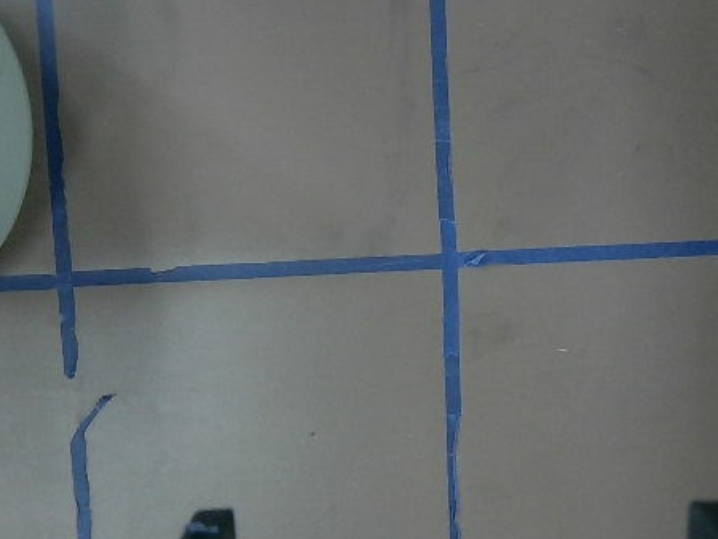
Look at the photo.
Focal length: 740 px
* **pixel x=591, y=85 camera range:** 460 mm.
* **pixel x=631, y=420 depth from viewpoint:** 485 mm.
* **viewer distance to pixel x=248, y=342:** 485 mm.
